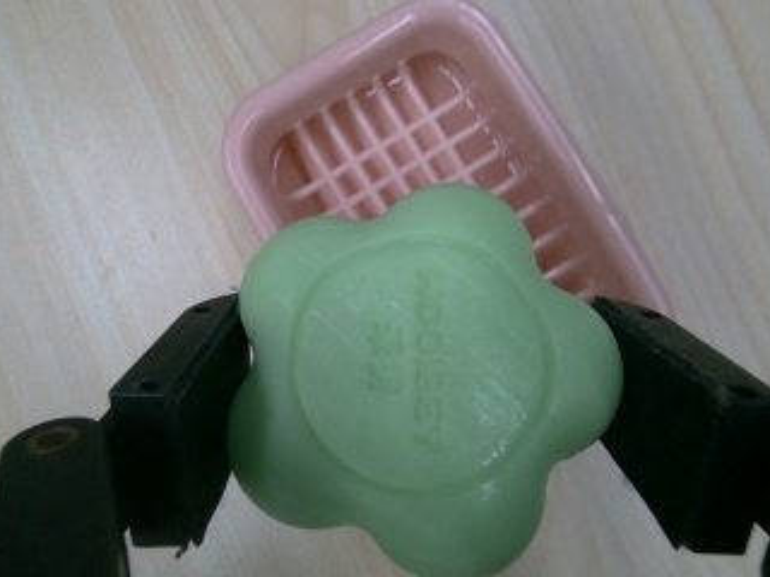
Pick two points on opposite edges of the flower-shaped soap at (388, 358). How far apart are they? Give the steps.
Real size ≈ 5.6 cm
Endpoints: (240, 301), (595, 437)
Apparent size = √((595 - 240)² + (437 - 301)²) = 380 px
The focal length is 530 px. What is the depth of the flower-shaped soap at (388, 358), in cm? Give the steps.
Distance = focal length × real size / apparent size = 530 × 5.6 / 380 = 7.8 cm
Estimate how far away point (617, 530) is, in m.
0.169
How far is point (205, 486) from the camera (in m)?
0.075
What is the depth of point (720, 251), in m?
0.170
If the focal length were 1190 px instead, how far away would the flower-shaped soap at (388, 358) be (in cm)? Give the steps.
Distance = focal length × real size / apparent size = 1190 × 5.6 / 380 = 17.5 cm
